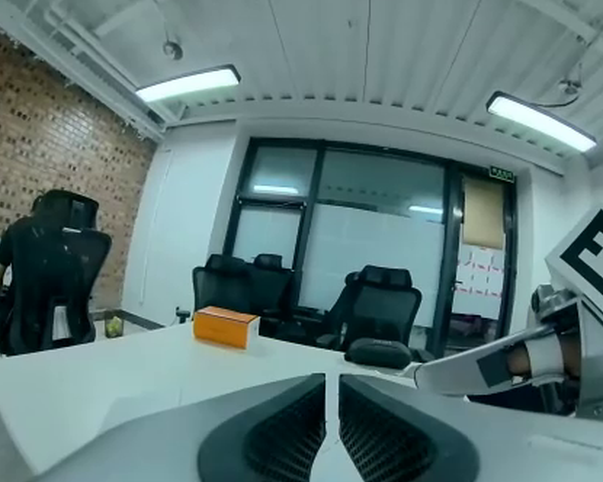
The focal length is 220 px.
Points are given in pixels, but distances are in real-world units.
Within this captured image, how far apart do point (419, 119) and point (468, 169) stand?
903mm

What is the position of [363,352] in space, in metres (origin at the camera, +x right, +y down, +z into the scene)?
(0.151, 0.275, 0.480)

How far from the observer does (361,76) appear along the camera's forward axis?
6.043ft

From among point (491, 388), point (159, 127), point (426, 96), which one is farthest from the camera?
point (159, 127)

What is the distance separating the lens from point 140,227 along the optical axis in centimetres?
260.4

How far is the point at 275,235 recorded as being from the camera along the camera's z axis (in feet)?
8.37

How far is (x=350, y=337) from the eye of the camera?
1336mm

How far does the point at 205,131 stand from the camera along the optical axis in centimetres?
267.4

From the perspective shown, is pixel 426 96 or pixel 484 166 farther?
pixel 484 166

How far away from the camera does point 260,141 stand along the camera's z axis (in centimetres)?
281.6

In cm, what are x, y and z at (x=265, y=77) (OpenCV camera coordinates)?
(-41.8, -173.0, 208.7)

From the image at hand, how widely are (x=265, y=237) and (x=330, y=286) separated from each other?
0.95 m

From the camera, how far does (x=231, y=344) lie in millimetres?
505

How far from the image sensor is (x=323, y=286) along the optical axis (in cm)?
234.2

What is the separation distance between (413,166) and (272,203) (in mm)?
1757

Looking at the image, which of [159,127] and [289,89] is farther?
[159,127]

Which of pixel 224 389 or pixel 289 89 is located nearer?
pixel 224 389

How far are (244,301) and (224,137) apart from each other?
79.77 inches

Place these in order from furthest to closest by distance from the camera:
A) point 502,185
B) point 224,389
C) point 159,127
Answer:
point 159,127
point 502,185
point 224,389

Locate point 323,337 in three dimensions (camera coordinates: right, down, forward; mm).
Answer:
(117, 553, 1168)

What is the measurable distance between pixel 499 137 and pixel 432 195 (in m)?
1.07

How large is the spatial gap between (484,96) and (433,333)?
2.53 m

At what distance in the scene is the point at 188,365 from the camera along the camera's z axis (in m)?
0.36
